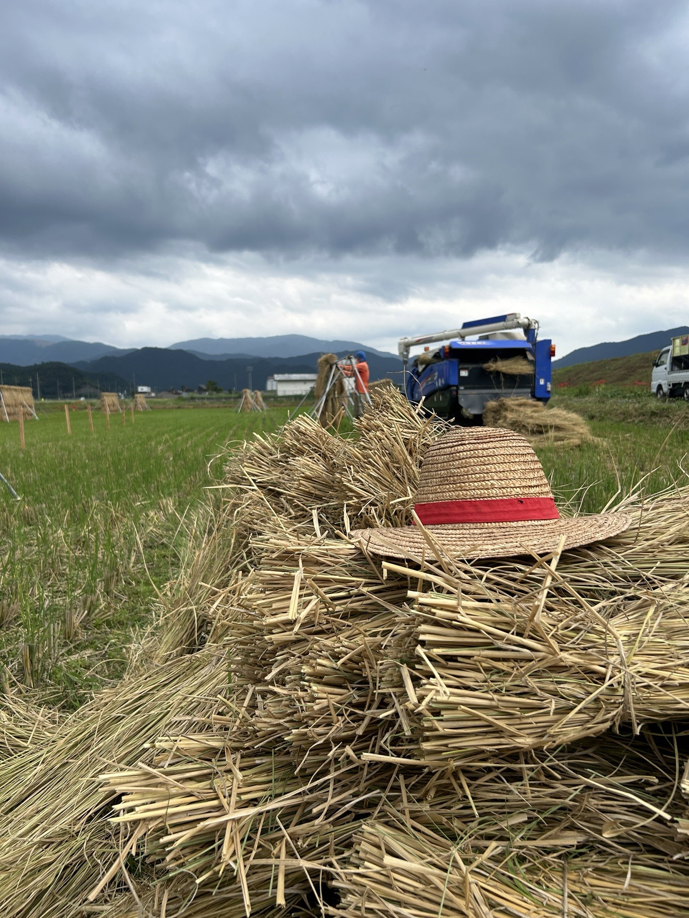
Lengthwise, the straw hat comes in at around 348 mm.
The real-world length of the woven straw hat brim comes to approximately 332 mm.
